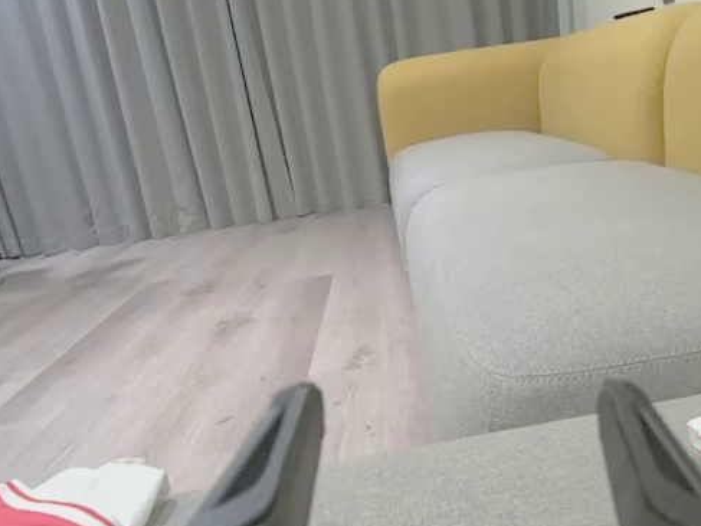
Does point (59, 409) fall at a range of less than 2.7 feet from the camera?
nope
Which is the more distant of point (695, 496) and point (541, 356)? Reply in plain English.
Point (541, 356) is deeper.
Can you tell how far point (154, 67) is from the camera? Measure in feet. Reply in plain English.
It's 11.9 feet away.
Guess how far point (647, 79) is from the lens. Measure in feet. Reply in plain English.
Roughly 5.2 feet from the viewpoint.
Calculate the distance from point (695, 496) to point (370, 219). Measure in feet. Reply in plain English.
Around 10.7 feet, point to point.
